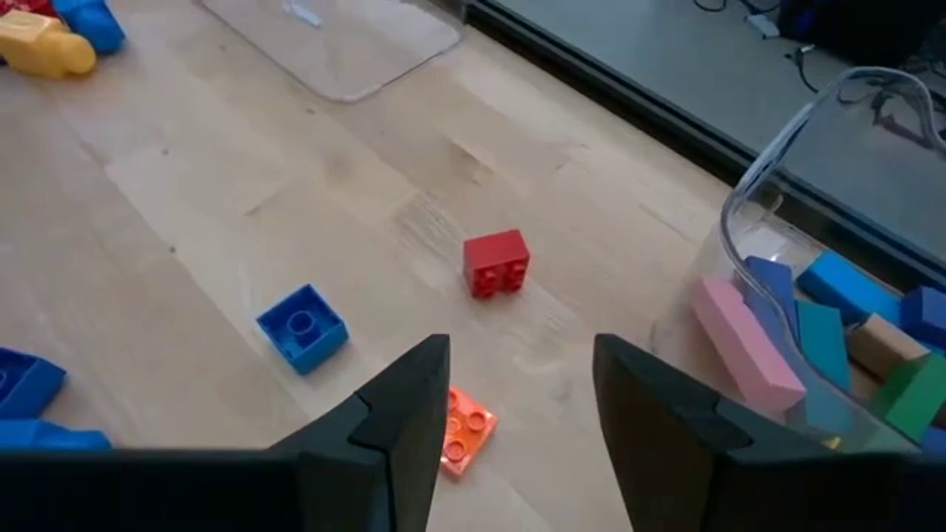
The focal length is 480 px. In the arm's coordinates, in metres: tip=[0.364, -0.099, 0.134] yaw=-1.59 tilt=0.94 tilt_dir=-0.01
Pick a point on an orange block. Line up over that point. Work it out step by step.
Orange block: pixel (463, 430)
Where the gripper would land: (503, 469)
Gap right in the image ≈ -0.018 m
Gap up in the image ≈ 0.014 m
Image right, in the arm's axes = (cos(yaw), sin(yaw)) = (cos(-1.59), sin(-1.59)) = (-0.019, -1.000)
Image up, in the arm's axes = (-sin(yaw), cos(yaw)) = (1.000, -0.019)
Move = gap right × image right + gap up × image up = -0.018 × (-0.019, -1.000) + 0.014 × (1.000, -0.019) = (0.014, 0.018) m
Goal = tip + move = (0.364, -0.099) + (0.014, 0.018) = (0.378, -0.081) m
Distance to move = √(0.014² + 0.018²) = 0.023 m
Lined up to begin with (within 0.02 m)? 0.023 ≥ 0.02, so no
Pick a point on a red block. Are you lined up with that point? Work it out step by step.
Red block: pixel (495, 263)
Where the gripper would land: (503, 469)
Gap right in the image ≈ -0.002 m
Gap up in the image ≈ 0.097 m
Image right, in the arm's axes = (cos(yaw), sin(yaw)) = (cos(-1.59), sin(-1.59)) = (-0.019, -1.000)
Image up, in the arm's axes = (-sin(yaw), cos(yaw)) = (1.000, -0.019)
Move = gap right × image right + gap up × image up = -0.002 × (-0.019, -1.000) + 0.097 × (1.000, -0.019) = (0.097, 0.000) m
Goal = tip + move = (0.364, -0.099) + (0.097, 0.000) = (0.461, -0.099) m
Distance to move = √(0.097² + 0.000²) = 0.097 m
Lined up (within 0.02 m)? 0.097 ≥ 0.02, so no
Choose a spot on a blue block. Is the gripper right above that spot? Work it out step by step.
Blue block: pixel (303, 325)
Where the gripper would land: (503, 469)
Gap right in the image ≈ -0.102 m
Gap up in the image ≈ 0.066 m
Image right, in the arm's axes = (cos(yaw), sin(yaw)) = (cos(-1.59), sin(-1.59)) = (-0.019, -1.000)
Image up, in the arm's axes = (-sin(yaw), cos(yaw)) = (1.000, -0.019)
Move = gap right × image right + gap up × image up = -0.102 × (-0.019, -1.000) + 0.066 × (1.000, -0.019) = (0.068, 0.101) m
Goal = tip + move = (0.364, -0.099) + (0.068, 0.101) = (0.432, 0.002) m
Distance to move = √(0.068² + 0.101²) = 0.122 m
Lined up (within 0.02 m)? 0.122 ≥ 0.02, so no
